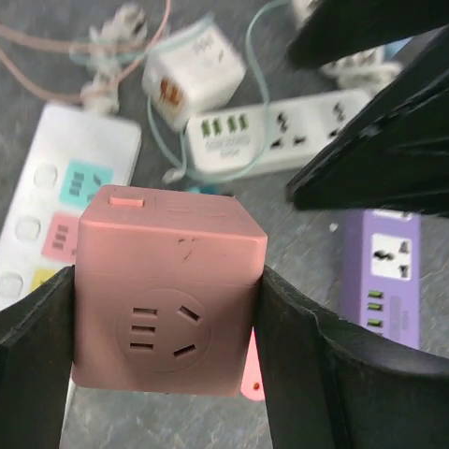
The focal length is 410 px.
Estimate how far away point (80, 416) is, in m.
0.298
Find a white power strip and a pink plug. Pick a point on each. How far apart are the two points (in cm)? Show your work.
White power strip: at (225, 133), depth ≈ 32.5 cm
Pink plug: at (170, 254), depth ≈ 12.0 cm
Gap in the image plane ≈ 9.4 cm
Depth gap = 32.5 - 12.0 = 20.5 cm
Total distance = √(gap in the image plane² + depth gap²) = √(9.4² + 20.5²) = 22.6 cm
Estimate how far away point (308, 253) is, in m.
0.345
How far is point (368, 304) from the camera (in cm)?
31.0
